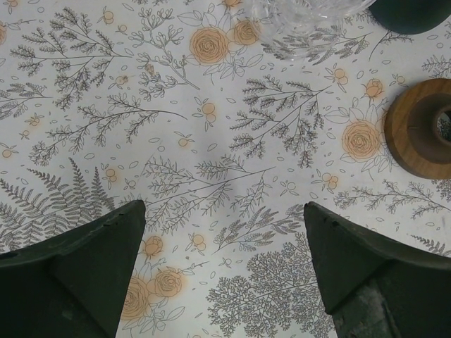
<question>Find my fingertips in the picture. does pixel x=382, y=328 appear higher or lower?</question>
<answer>lower</answer>
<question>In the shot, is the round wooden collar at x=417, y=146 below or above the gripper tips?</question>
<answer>above</answer>
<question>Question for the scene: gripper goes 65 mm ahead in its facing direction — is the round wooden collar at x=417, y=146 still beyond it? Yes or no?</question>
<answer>yes</answer>
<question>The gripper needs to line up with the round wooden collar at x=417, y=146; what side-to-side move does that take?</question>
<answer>18.6 cm to the right</answer>
